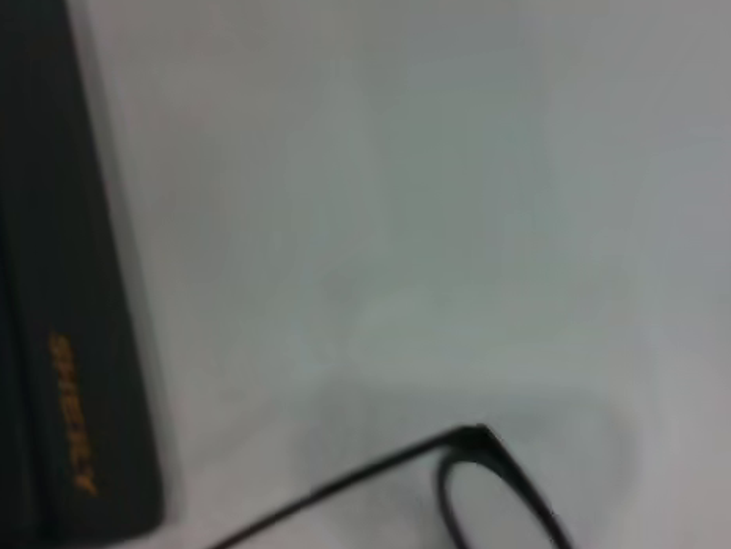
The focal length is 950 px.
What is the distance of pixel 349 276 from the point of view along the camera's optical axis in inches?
12.19

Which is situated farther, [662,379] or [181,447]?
[662,379]

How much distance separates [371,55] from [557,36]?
8.2 centimetres

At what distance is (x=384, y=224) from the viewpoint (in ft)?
1.049

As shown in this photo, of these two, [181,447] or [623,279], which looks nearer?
[181,447]

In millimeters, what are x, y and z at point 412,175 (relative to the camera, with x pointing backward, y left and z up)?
(-329, -16, 34)

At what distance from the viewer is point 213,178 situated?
301 millimetres

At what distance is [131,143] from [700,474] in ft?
0.746

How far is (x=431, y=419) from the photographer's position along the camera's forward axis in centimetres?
30.7

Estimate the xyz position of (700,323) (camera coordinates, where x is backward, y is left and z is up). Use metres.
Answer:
(-0.360, -0.128, -0.019)

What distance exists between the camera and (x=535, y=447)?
31.8 cm

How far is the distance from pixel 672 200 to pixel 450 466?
0.486ft

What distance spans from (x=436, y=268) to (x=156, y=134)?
0.100 metres

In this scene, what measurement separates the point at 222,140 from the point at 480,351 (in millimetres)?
109

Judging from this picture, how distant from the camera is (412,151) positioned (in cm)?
33.2

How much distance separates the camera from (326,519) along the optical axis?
11.21 inches

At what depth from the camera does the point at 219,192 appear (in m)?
0.301

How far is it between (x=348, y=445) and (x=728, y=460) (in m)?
0.150

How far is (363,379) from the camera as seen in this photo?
0.302 meters

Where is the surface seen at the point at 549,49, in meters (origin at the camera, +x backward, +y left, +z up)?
(-0.368, -0.071, 0.087)
